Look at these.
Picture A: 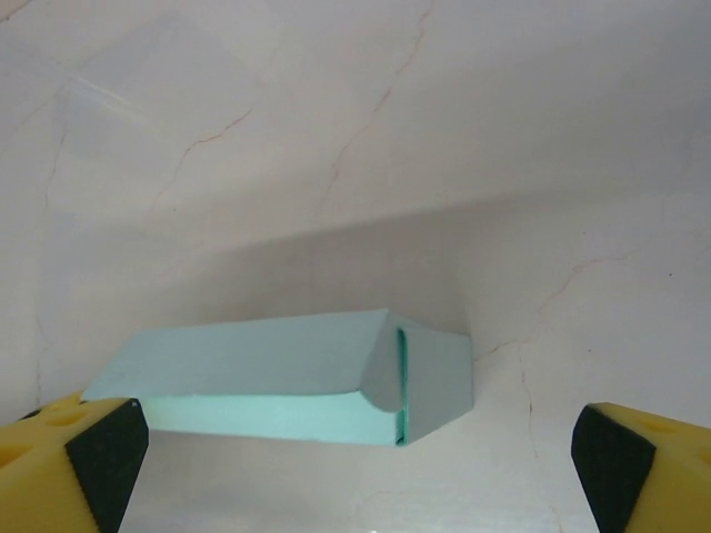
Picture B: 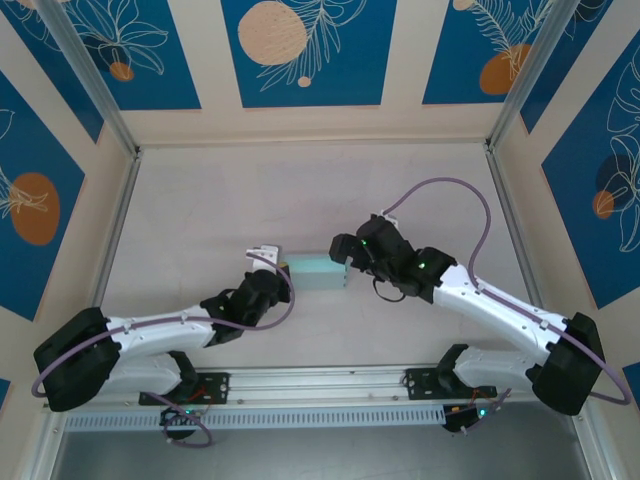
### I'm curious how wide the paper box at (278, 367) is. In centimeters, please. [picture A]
4.6cm

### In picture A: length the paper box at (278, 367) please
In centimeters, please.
19.0cm

